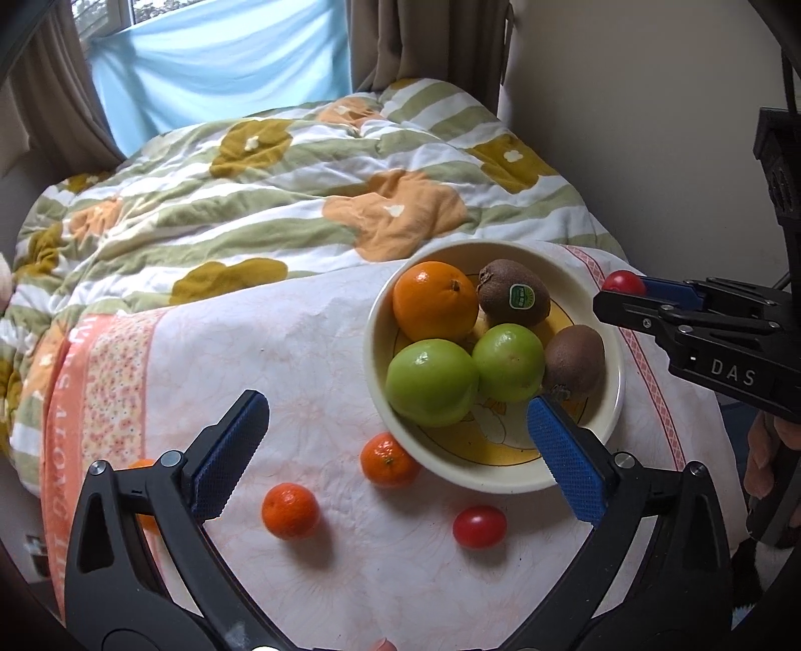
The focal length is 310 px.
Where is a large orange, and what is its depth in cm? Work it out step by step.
Position in the image: (435, 301)
Edge pixels: (392, 302), (477, 301)
Size in the image = sqrt((477 - 392)**2 + (302 - 301)**2) = 85 px
Actual size ~ 5.7 cm
Depth = focal length * actual size / size in the image = 310 * 5.7 / 85 = 20.8 cm
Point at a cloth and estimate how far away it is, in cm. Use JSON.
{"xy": [224, 68], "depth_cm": 82.5}
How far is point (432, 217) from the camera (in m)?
0.570
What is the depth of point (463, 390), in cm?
16.7
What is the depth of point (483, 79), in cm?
98.0
